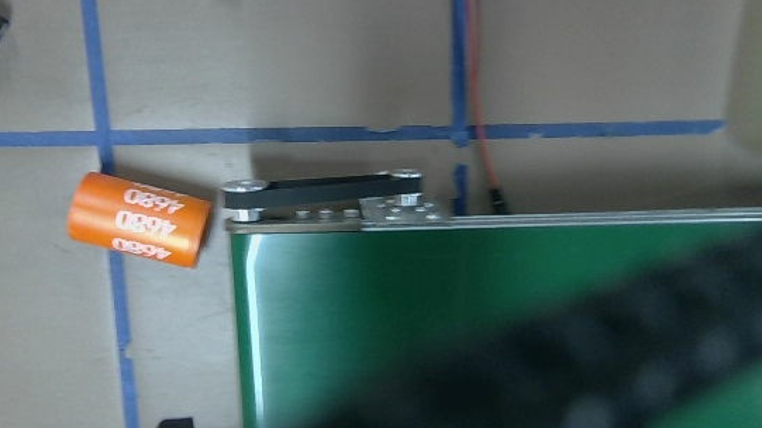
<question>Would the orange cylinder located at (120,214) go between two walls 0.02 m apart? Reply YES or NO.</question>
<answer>NO</answer>
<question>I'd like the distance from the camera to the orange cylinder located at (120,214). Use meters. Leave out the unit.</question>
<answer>0.406</answer>
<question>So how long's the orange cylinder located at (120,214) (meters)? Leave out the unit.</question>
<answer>0.083</answer>
